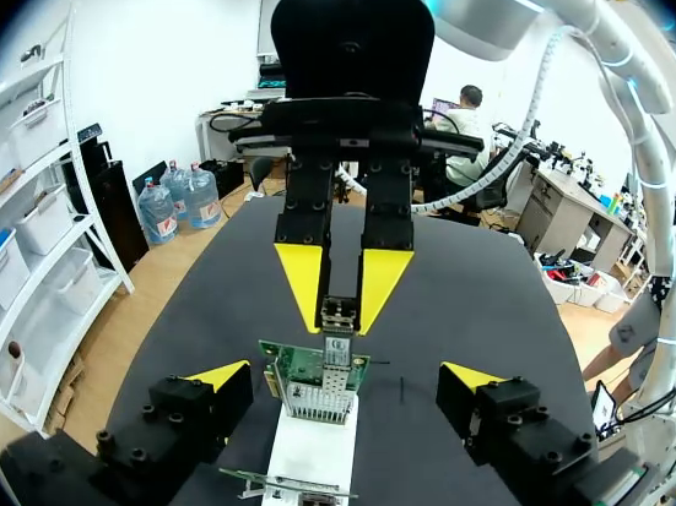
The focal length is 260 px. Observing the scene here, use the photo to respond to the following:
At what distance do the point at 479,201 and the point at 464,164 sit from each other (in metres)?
0.283

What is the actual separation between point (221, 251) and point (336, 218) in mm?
240

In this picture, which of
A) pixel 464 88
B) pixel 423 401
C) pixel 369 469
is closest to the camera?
pixel 369 469

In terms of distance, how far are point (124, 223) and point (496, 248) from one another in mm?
1926

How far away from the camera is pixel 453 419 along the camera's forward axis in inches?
3.24

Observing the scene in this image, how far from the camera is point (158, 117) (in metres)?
1.609

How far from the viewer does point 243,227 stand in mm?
486

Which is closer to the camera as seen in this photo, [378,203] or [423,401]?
[378,203]

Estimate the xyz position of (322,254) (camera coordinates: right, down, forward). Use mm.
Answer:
(-7, 1, 114)

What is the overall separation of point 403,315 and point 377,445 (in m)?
0.184

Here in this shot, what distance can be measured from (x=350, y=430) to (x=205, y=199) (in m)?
1.841

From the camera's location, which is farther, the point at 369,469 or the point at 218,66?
the point at 218,66

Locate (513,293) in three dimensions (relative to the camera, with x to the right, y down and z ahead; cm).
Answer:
(32.4, 6.9, 39.3)

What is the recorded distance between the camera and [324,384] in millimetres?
151

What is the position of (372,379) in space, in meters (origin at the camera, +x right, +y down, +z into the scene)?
(0.039, 0.145, 0.270)

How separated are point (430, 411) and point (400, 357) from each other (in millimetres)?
79

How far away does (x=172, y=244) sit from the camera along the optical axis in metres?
1.612

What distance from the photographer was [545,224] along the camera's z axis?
1.395 m

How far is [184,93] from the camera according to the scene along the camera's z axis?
1786 millimetres

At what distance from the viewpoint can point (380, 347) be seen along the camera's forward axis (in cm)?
30.5

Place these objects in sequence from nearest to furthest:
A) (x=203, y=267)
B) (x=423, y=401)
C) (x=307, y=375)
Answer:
(x=307, y=375) < (x=423, y=401) < (x=203, y=267)

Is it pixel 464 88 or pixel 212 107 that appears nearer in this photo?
pixel 464 88

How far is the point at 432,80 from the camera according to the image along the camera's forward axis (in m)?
2.201
